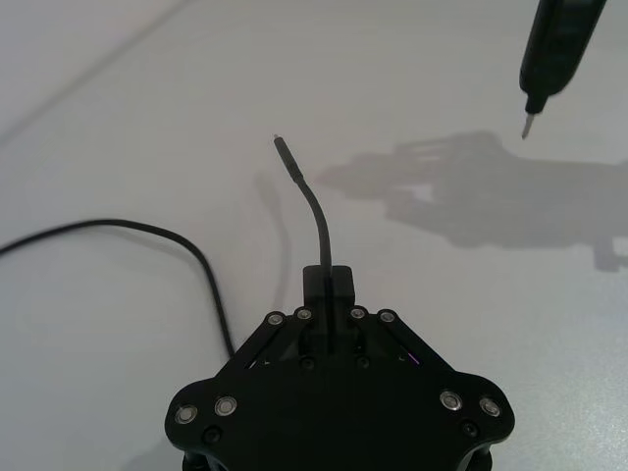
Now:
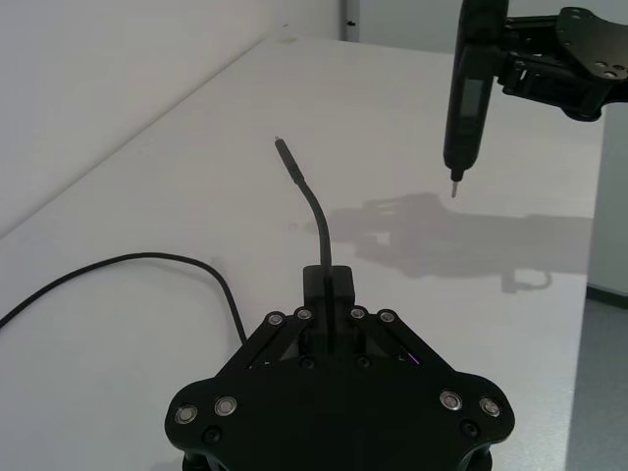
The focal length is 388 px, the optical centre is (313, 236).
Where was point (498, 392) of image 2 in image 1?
on the gripper
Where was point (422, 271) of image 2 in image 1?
[479, 237]
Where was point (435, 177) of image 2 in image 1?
[489, 112]
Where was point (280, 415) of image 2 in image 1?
on the gripper
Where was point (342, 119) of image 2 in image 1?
[366, 42]
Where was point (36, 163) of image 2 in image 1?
out of view
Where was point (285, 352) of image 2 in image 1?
on the gripper
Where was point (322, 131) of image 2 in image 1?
[340, 57]
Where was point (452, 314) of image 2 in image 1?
[525, 298]
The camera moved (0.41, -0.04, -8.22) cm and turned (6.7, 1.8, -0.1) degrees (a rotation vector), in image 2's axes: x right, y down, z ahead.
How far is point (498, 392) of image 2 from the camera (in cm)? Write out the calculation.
In image 1: it moves with the camera, so can't triangulate
Estimated depth ≈ 10.2 cm
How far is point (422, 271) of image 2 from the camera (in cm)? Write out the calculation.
In image 1: (479, 237)
Lens distortion: small
With the camera's turn undone = (479, 237) rotated by (-6.7, -1.8, 0.1) degrees = (466, 283)
Disparity in x = 466 - 422 = 44 px
Pixels from centre = 466 - 313 = 153 px
Depth = (focal length * move right - pixels from centre * move ahead) / disparity = (388 * 0.41 - 153 * (-8.22)) / 44 = (159.08 - (-1257.66)) / 44 = 1416.74 / 44 = 32.2 cm
